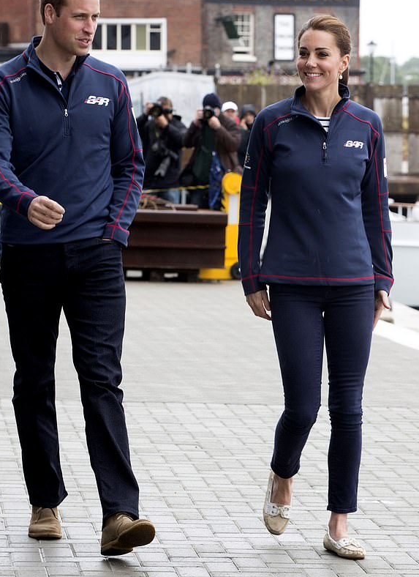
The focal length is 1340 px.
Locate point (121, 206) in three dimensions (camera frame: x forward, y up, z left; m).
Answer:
(4.88, 0.30, 0.32)

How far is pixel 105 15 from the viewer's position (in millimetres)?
58669

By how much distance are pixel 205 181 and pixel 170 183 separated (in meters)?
0.65

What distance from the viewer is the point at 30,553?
4.84 m

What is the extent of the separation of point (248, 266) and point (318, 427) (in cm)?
269

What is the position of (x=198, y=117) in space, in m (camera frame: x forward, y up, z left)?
(17.56, 2.23, 0.14)

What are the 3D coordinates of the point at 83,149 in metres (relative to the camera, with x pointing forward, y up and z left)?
(4.79, 0.50, 0.45)

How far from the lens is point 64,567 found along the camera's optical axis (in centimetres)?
467

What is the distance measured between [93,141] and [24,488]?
5.85 ft

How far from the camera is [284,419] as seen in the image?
5.05m

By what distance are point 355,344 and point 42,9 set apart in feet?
5.43

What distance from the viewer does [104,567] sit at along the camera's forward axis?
4715mm

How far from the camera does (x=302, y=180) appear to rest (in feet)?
16.1

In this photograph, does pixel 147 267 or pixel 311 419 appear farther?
pixel 147 267

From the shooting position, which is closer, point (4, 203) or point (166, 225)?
point (4, 203)

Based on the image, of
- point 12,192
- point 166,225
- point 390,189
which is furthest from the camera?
point 390,189

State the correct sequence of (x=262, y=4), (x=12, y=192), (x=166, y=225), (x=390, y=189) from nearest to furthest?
(x=12, y=192) < (x=166, y=225) < (x=390, y=189) < (x=262, y=4)

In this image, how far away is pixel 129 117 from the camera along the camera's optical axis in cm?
494

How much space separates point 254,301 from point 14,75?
1.23 m

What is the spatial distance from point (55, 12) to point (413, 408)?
439cm

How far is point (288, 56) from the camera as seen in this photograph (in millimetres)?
61668

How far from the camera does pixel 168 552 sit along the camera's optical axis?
4.96m

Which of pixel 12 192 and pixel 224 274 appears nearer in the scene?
pixel 12 192
